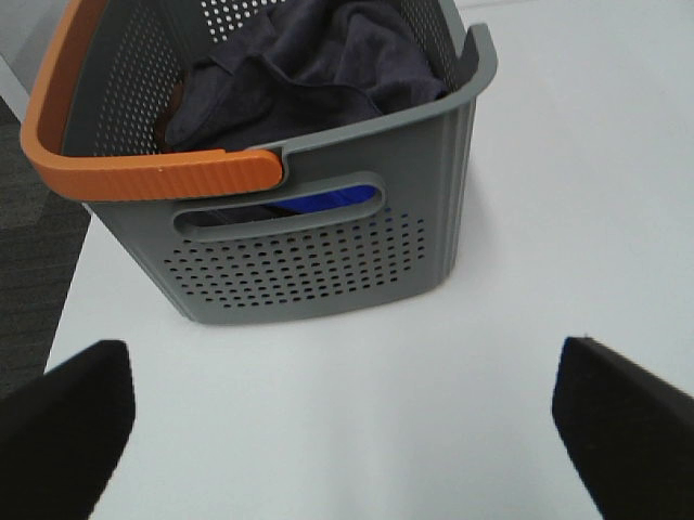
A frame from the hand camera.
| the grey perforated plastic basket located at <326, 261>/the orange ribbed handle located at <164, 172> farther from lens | grey perforated plastic basket |
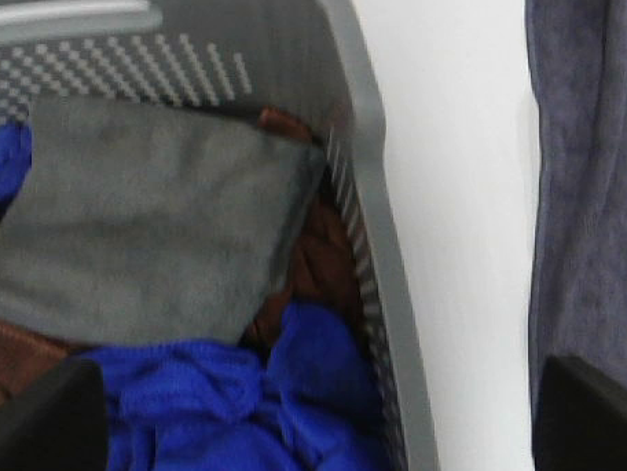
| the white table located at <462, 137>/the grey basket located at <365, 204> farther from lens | white table |
